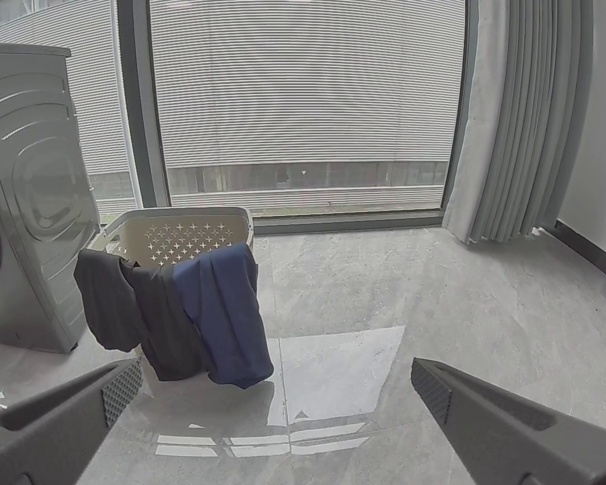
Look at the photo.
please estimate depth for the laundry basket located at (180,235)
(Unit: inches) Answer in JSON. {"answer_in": 30.5}
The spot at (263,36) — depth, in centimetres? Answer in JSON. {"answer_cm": 98.2}
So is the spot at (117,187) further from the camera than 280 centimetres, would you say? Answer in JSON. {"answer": false}
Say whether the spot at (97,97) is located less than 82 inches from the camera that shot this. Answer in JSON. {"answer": true}
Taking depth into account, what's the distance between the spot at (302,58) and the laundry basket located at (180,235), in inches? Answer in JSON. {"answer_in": 33.8}
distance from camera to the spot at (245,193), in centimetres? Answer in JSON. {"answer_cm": 131.5}
